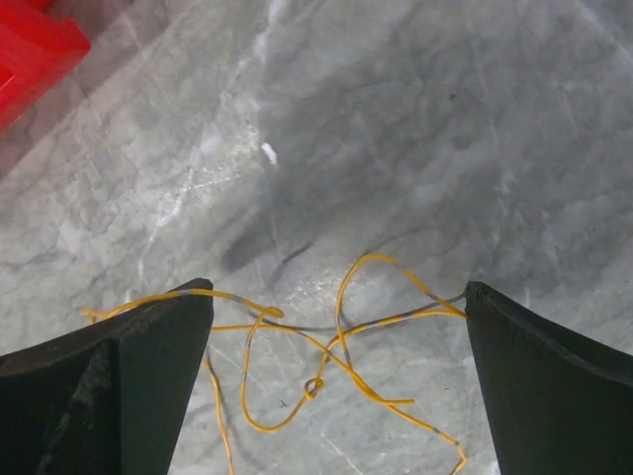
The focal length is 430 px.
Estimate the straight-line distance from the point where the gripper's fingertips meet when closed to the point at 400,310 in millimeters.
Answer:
27

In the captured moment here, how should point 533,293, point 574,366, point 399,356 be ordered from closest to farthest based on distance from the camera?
point 574,366 < point 533,293 < point 399,356

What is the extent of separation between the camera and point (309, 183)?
144 millimetres

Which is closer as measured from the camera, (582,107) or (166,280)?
(582,107)

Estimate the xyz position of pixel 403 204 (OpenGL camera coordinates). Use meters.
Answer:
(0.029, 0.011, -0.140)

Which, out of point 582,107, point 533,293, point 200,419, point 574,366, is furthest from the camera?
point 200,419

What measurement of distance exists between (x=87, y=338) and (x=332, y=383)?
0.106 metres

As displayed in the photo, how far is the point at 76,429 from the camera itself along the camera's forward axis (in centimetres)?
8.1

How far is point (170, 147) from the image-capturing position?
14.8 cm

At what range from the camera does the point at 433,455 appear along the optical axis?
184mm

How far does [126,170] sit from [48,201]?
3.6 centimetres

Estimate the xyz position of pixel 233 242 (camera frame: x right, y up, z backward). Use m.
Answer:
(-0.029, -0.002, -0.158)

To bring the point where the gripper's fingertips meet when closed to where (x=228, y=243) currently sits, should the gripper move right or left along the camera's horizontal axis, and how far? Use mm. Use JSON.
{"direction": "left", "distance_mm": 39}

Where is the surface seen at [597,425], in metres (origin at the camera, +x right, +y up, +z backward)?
(0.044, -0.030, -0.064)

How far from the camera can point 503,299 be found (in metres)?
0.117

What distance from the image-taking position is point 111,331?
9.9 centimetres

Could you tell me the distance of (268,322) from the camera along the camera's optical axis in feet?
0.559

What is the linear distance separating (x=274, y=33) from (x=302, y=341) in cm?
11.1

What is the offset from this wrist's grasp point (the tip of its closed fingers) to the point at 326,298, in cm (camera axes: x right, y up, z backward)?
(-0.3, -0.5, -1.1)

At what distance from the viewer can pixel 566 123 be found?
0.120 metres

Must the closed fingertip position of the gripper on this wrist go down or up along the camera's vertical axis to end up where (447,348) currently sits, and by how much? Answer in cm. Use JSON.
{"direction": "down", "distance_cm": 2.4}

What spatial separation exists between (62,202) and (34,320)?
0.062m

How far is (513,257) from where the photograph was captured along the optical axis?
140 millimetres

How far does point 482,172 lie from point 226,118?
8.3 centimetres

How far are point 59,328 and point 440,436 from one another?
169 mm

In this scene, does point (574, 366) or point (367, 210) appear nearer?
point (574, 366)

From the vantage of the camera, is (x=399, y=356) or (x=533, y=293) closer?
(x=533, y=293)
